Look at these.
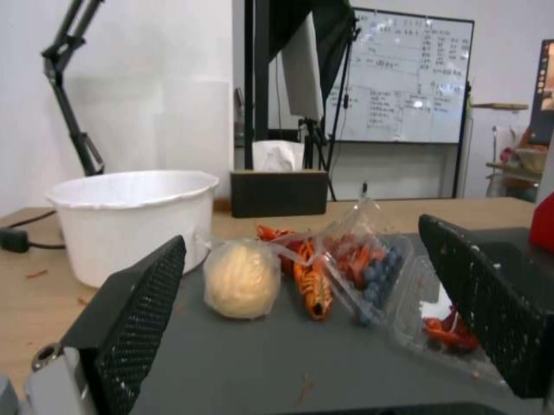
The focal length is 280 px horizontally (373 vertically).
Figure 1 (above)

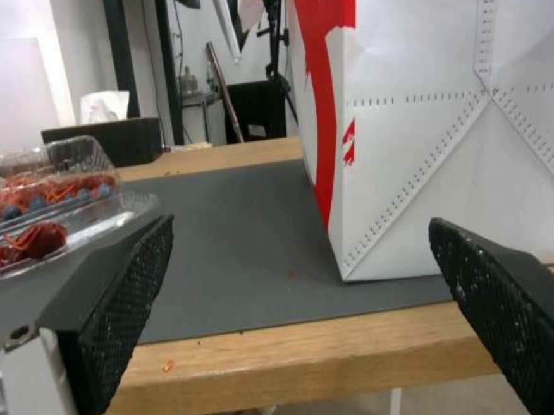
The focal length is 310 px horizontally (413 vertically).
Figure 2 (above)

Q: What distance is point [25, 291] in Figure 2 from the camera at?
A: around 0.28 m
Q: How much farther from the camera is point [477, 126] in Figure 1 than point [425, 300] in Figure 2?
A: 2.57 m
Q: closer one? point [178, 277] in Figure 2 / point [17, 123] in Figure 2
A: point [178, 277] in Figure 2
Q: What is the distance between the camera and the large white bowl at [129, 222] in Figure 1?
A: around 0.32 m
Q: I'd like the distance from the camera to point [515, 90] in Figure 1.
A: around 2.82 m
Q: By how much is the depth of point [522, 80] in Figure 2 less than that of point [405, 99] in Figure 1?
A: 2.40 m
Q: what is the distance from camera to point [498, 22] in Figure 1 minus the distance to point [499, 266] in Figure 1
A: around 2.57 m
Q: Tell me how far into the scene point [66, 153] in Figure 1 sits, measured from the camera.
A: around 0.66 m
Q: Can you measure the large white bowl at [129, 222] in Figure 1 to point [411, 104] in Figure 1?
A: around 2.81 m
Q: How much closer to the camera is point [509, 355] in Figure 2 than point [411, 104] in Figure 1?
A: 2.53 m
